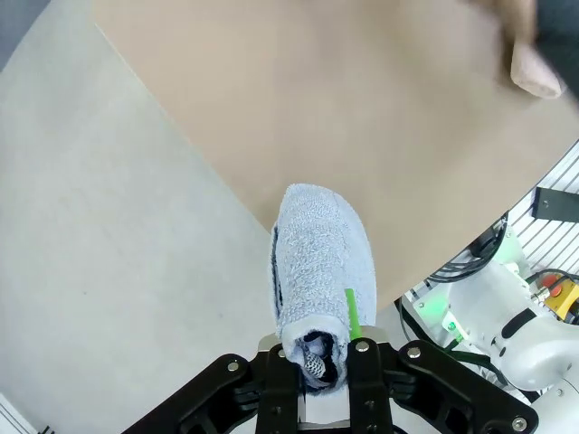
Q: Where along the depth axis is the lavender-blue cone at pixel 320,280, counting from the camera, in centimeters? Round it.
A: about 13 cm
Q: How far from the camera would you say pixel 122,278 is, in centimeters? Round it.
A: about 140 cm
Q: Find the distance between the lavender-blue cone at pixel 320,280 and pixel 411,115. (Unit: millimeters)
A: about 292 mm
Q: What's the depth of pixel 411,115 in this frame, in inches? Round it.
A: about 14 in
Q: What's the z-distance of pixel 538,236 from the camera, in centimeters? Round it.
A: about 52 cm
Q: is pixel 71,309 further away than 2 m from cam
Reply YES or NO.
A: NO
